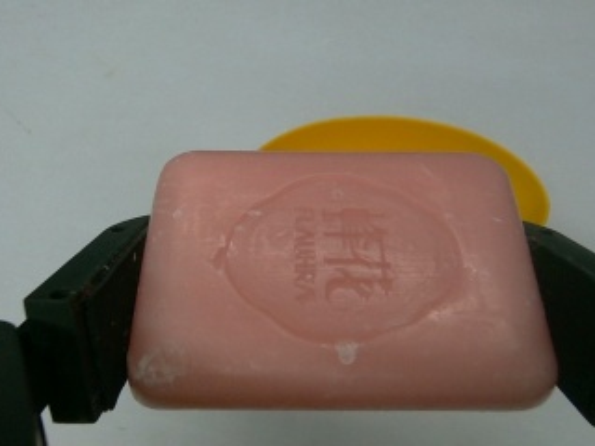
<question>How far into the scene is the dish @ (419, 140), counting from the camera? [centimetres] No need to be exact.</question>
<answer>~18 centimetres</answer>
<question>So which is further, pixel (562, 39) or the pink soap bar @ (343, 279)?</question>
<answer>pixel (562, 39)</answer>
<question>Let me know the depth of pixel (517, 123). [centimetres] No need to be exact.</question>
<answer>~24 centimetres</answer>
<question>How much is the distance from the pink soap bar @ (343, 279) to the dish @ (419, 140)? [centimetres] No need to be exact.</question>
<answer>~13 centimetres</answer>
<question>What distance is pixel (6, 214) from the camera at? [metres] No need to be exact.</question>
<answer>~0.25 metres</answer>
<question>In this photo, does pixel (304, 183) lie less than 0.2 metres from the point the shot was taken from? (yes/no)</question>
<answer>yes</answer>
